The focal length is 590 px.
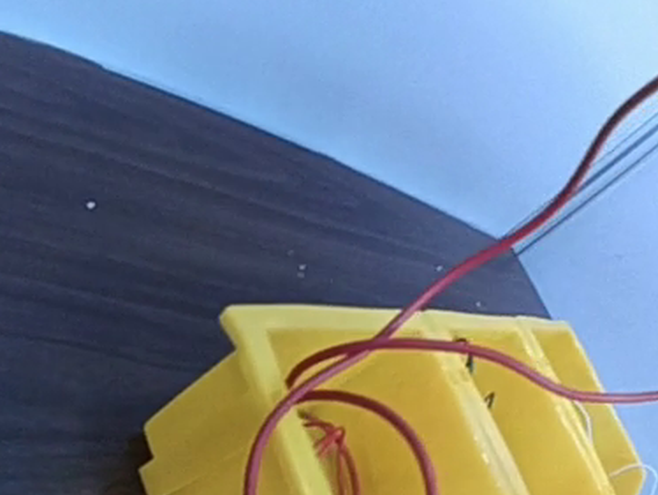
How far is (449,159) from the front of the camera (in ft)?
2.072

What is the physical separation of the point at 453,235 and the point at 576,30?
25.1 centimetres

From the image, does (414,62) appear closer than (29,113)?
No

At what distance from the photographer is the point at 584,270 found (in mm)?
753

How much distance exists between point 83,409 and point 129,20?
284 millimetres

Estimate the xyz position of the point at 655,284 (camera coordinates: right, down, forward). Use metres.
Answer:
(0.420, 0.036, 0.684)

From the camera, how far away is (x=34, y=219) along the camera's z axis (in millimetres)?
244

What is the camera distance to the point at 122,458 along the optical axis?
202mm

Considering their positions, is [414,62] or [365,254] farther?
[414,62]

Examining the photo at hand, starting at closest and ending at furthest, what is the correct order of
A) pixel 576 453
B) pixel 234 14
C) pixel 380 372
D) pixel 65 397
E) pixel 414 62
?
1. pixel 65 397
2. pixel 380 372
3. pixel 576 453
4. pixel 234 14
5. pixel 414 62

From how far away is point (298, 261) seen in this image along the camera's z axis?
14.81 inches

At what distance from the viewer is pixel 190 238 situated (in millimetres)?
315

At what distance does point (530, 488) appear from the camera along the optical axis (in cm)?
32.8

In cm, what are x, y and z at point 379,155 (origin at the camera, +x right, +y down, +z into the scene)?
(5.0, -9.1, 58.4)

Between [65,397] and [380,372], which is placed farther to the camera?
[380,372]

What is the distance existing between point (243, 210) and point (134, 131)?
0.084m

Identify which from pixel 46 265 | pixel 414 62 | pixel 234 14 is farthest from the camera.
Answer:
pixel 414 62

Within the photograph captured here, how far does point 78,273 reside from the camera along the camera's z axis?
24.4 cm

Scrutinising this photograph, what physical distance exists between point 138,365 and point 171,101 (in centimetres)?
22.3

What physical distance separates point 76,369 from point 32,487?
55mm

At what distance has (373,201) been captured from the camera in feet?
1.731

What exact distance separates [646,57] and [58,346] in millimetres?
672

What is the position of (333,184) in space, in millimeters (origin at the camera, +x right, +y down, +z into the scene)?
(4, -52, 489)
